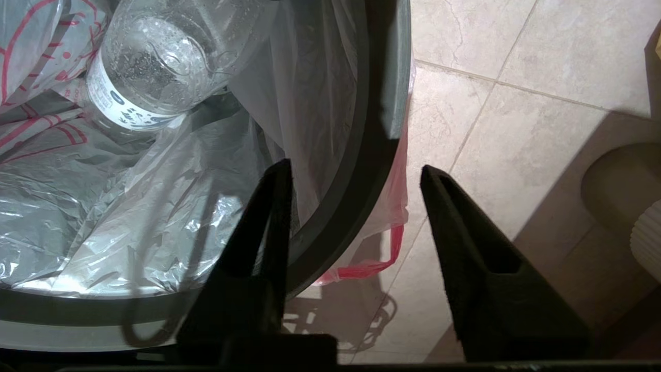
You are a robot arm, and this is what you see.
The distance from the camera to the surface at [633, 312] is 711 mm.
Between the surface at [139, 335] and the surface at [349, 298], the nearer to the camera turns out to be the surface at [139, 335].
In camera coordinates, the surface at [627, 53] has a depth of 394 mm.
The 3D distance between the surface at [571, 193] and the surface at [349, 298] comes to 412 mm.
